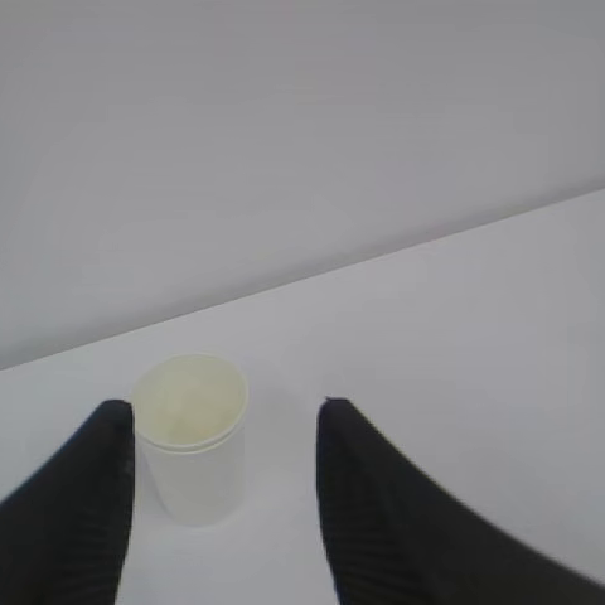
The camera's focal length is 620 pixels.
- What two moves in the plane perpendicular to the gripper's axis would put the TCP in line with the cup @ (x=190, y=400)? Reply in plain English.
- To center the cup @ (x=190, y=400) on the tool axis, the gripper moves 1.8 cm left and 13.2 cm down.
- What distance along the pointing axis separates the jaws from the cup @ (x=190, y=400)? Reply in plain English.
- Along the gripper's pointing direction, the cup @ (x=190, y=400) lies ahead of the fingertips by 22.9 cm.
